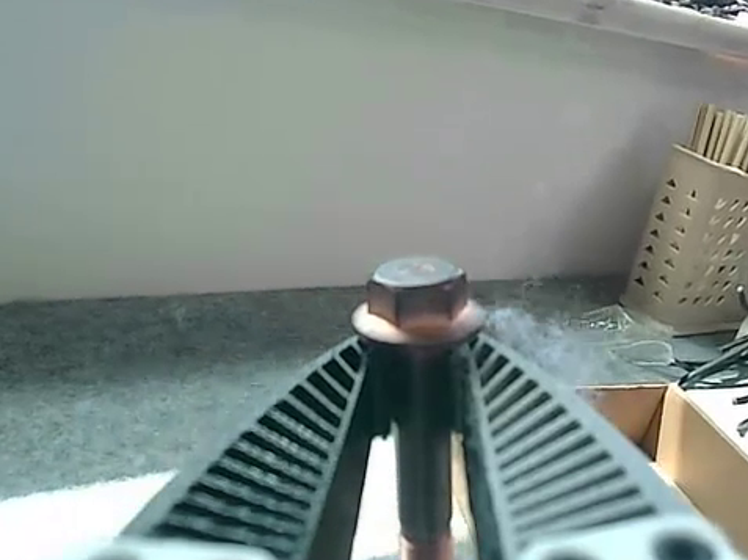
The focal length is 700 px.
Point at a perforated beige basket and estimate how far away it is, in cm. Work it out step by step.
Position in the image: (726, 228)
Edges: (690, 333), (746, 175)
Span in pixels = sqrt((746 - 690)^2 + (333 - 175)^2) = 168 px
Physical span: about 15.3 cm
Distance from the camera = focal length * physical span / span in pixels = 700 * 15.3 / 168 = 63.8 cm
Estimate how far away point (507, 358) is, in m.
0.110
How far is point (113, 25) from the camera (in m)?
0.417
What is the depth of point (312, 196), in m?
0.531
